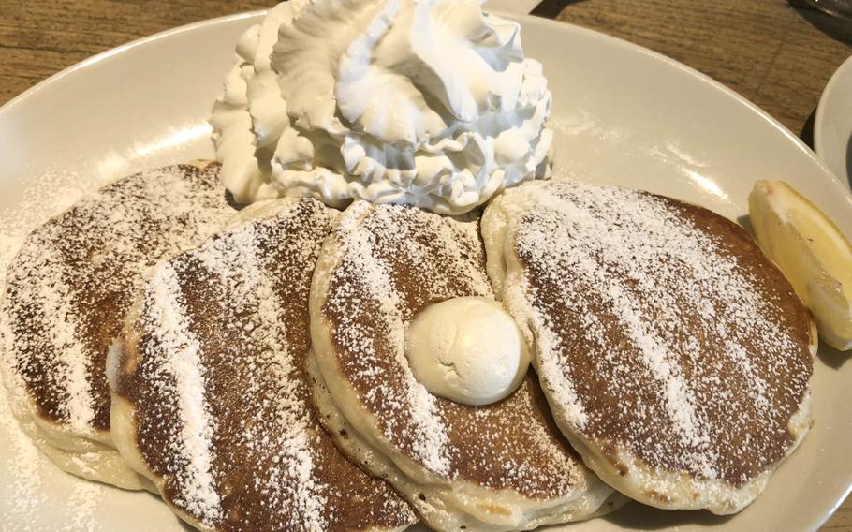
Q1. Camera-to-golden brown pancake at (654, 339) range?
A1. 25.0 centimetres

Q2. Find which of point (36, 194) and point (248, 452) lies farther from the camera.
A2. point (36, 194)

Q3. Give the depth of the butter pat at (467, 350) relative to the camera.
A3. 22.8 centimetres

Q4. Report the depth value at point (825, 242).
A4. 28.3 centimetres

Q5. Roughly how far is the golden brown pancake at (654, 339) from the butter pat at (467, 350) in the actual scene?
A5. 6.2 centimetres

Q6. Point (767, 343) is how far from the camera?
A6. 26.0 centimetres

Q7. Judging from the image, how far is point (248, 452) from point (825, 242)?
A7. 20.2 centimetres

